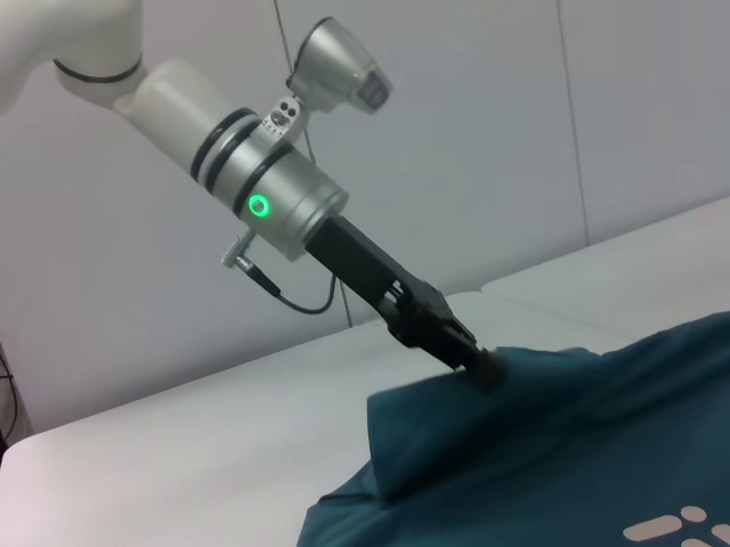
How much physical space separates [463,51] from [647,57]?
30.4 centimetres

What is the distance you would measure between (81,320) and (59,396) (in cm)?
9.8

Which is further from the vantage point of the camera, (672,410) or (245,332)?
(245,332)

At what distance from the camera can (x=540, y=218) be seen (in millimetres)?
1040

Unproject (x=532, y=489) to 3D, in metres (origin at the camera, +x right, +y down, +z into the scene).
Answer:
(0.109, 0.146, 0.474)

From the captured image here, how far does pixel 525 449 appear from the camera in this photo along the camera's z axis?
51.6 cm

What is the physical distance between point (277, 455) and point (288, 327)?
0.332m

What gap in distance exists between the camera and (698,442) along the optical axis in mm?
485

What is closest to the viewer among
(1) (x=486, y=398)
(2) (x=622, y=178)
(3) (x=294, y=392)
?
(1) (x=486, y=398)

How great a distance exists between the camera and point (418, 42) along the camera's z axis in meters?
0.927

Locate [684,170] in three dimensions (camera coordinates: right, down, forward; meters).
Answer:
(0.497, -0.167, 1.109)

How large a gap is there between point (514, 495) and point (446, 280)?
554 mm

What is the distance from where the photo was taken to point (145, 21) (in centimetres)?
81.1

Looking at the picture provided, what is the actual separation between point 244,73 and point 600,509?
653 millimetres

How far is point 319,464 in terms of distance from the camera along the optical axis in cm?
59.2

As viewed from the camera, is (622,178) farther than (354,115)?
Yes

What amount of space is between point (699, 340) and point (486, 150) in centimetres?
47.2

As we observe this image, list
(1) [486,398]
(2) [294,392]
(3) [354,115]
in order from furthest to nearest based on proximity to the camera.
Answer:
(3) [354,115] → (2) [294,392] → (1) [486,398]

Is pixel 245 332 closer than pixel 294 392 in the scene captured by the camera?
No

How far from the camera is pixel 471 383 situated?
1.671 feet

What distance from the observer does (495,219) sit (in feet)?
3.333

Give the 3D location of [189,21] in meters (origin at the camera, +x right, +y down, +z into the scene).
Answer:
(-0.216, -0.302, 0.827)

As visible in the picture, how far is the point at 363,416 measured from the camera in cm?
66.4
